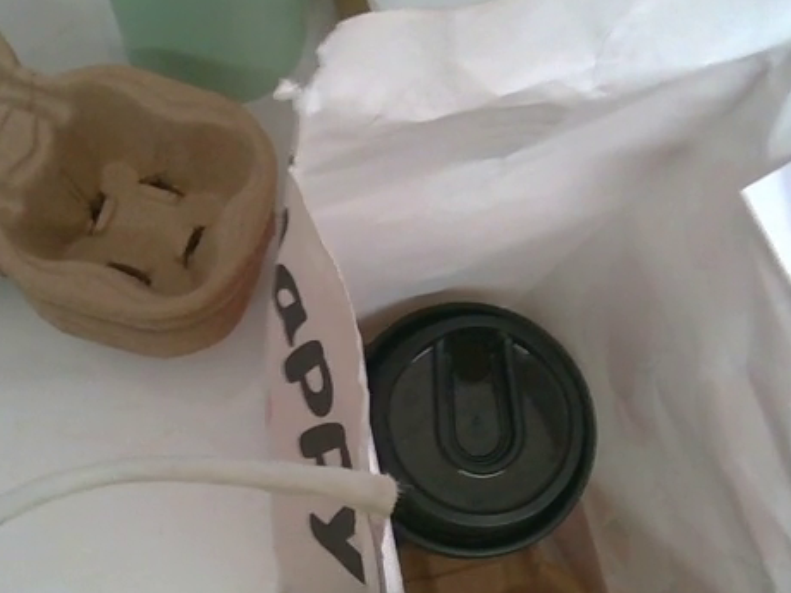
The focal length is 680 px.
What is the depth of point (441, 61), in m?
0.11
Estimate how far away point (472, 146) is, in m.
0.14
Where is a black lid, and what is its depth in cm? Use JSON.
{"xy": [482, 415], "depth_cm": 22.4}
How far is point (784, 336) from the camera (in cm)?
15.9
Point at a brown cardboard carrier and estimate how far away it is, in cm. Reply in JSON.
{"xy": [114, 188], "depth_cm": 30.7}
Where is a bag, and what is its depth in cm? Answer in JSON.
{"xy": [545, 157], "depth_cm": 15.8}
